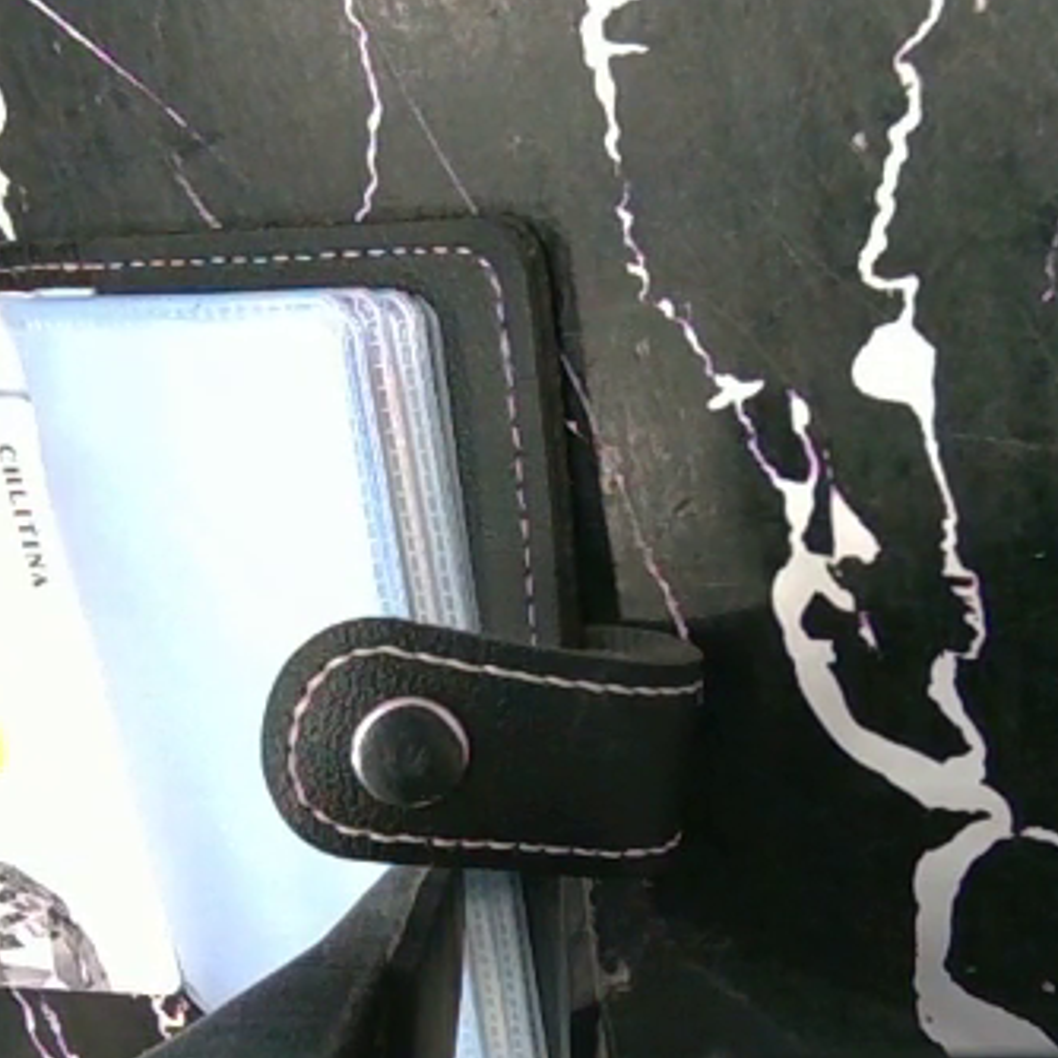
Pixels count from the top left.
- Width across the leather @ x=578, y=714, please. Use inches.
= 0.8
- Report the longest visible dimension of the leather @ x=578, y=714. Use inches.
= 1.5
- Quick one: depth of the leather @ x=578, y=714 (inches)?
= 4.7
